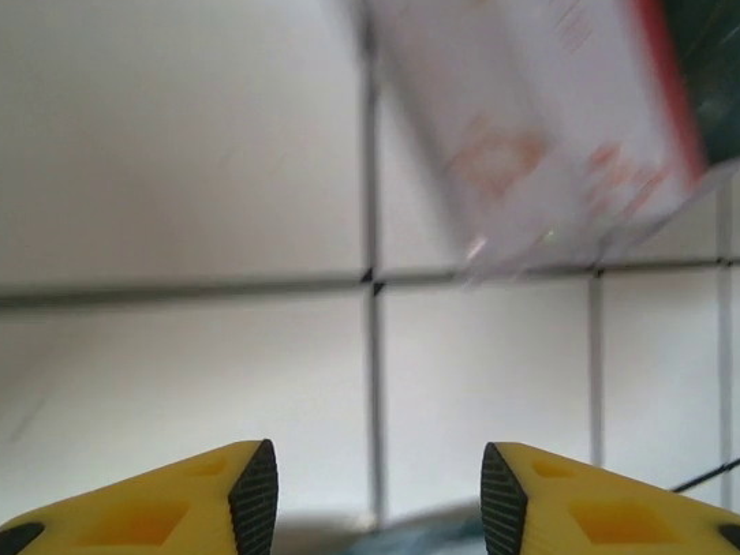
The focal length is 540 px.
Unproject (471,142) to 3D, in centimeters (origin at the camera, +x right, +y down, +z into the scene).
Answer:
(2.7, -3.6, 14.5)

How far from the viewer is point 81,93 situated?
4.46 inches

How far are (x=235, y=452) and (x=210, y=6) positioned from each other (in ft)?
0.336

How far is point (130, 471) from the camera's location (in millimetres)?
120

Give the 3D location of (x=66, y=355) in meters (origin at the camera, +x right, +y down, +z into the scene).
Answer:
(-0.064, 0.016, 0.113)

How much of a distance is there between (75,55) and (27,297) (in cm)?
5.2

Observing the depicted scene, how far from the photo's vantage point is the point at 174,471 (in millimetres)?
79

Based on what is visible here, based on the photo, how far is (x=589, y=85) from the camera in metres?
0.129

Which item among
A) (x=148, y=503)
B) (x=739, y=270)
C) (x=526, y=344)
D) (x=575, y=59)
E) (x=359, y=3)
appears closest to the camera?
(x=148, y=503)

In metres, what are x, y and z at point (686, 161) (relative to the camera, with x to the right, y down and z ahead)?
(0.082, -0.030, 0.139)

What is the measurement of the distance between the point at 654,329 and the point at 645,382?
0.023 meters

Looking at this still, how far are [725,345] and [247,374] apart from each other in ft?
0.785

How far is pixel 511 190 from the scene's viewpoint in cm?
15.0

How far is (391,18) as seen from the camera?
13.5cm

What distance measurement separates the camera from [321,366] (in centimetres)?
14.5

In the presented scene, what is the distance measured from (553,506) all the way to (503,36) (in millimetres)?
104

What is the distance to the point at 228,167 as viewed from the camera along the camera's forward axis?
0.130 meters

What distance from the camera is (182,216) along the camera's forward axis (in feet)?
0.410

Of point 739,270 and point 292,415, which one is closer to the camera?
point 292,415

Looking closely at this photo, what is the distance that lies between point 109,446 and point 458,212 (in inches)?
4.29

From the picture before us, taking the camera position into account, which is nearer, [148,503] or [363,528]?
[148,503]

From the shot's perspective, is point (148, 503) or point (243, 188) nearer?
point (148, 503)

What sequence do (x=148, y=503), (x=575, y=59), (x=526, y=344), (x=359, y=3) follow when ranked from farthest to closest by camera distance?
(x=526, y=344) > (x=359, y=3) > (x=575, y=59) > (x=148, y=503)
